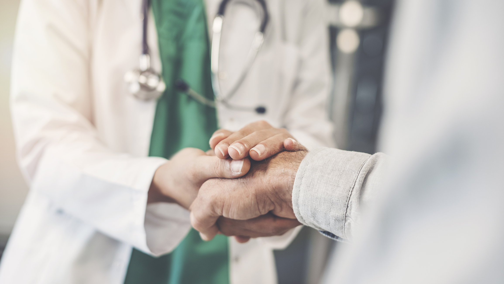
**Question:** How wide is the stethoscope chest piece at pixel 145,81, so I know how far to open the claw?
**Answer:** 4.0 centimeters

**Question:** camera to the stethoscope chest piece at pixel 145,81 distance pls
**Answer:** 37.4 centimeters

